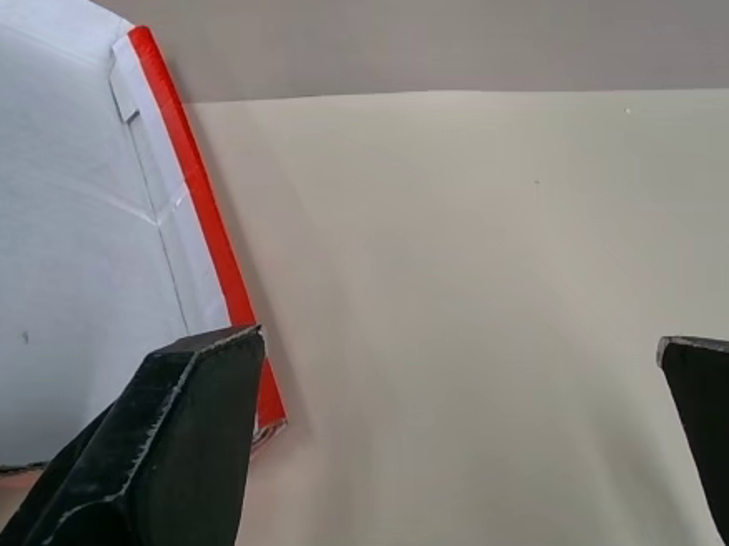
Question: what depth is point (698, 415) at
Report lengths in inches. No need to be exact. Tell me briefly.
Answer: Somewhere near 3 inches.

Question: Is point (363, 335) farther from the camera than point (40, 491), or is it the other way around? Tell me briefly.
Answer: Point (363, 335), by depth.

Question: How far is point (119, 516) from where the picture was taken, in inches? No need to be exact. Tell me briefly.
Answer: Maybe 2 inches.

